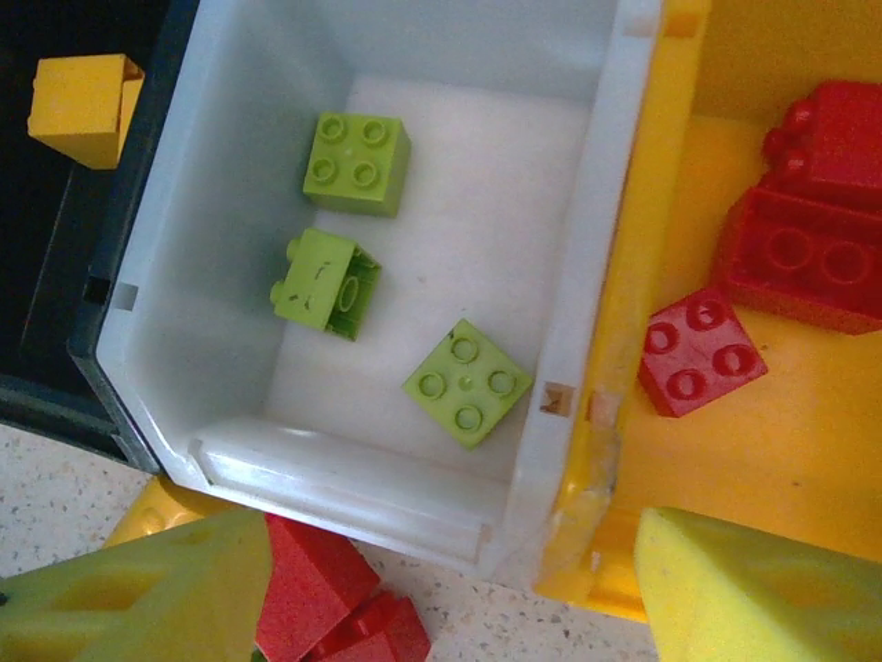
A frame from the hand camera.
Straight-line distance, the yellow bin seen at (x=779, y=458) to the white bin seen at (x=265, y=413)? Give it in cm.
18.2 centimeters.
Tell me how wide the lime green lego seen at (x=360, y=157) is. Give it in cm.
3.5 centimeters.
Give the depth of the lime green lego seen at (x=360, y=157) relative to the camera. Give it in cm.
19.5 centimeters.
